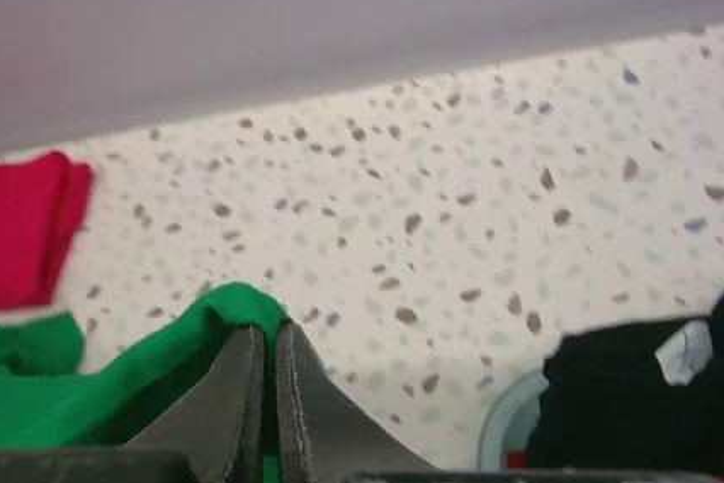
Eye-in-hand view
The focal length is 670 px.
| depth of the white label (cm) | 42.9 |
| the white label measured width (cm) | 2.7 |
